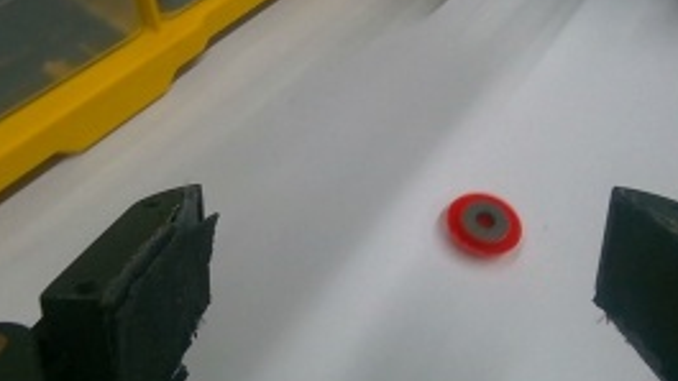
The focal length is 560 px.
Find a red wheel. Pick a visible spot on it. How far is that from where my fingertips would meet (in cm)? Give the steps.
Where the fingertips would meet: pixel (406, 216), depth ≈ 11.2 cm
Red wheel: pixel (482, 218), depth ≈ 21.7 cm
Forward = object depth − fingertip depth = 21.7 − 11.2 = 10.5 cm
Right of the fingertips ≈ 4.0 cm
Down from the fingertips ≈ 0.7 cm
Distance = √(forward² + right² + down²) = √(10.5² + 4.0² + 0.7²) = 11.3 cm
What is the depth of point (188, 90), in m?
0.26
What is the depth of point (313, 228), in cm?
21.6
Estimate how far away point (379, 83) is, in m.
0.27
